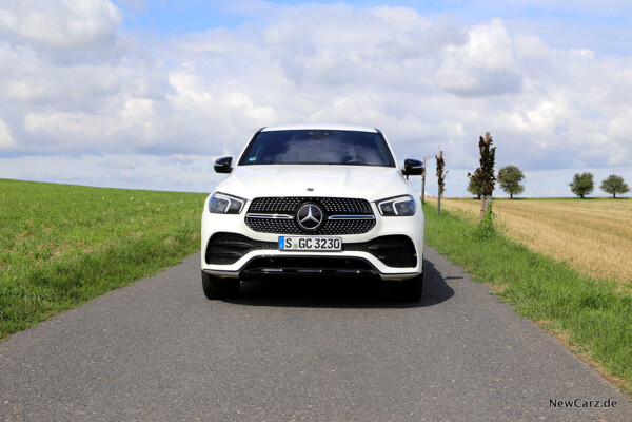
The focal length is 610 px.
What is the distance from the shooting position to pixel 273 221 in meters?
5.64

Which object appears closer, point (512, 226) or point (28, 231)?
point (28, 231)

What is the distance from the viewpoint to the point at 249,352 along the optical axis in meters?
4.30

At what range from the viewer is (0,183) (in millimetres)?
51656

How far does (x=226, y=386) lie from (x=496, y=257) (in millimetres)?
6846

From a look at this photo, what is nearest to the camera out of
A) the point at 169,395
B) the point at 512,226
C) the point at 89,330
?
the point at 169,395

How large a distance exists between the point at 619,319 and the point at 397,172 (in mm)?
2636

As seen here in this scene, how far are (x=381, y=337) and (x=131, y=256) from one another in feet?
17.3

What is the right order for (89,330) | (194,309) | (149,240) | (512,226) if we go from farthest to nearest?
(512,226) > (149,240) > (194,309) > (89,330)

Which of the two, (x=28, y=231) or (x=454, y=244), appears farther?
(x=28, y=231)

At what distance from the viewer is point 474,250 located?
10.5 meters

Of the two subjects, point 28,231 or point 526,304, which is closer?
point 526,304

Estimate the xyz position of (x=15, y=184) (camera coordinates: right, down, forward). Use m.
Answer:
(-25.38, -2.27, 51.16)

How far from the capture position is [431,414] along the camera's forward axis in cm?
314

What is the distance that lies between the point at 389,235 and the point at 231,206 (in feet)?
4.98

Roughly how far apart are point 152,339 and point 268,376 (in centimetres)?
132

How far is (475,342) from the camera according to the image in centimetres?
468

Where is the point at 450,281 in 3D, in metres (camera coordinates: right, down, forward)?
(1.73, 0.90, 7.80)

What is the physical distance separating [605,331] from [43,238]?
11.6 m

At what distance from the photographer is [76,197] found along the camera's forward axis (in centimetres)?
3309

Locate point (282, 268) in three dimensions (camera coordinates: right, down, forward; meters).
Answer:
(-0.31, 0.53, 5.62)

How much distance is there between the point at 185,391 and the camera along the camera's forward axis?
346cm

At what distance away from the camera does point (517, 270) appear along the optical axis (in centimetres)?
791
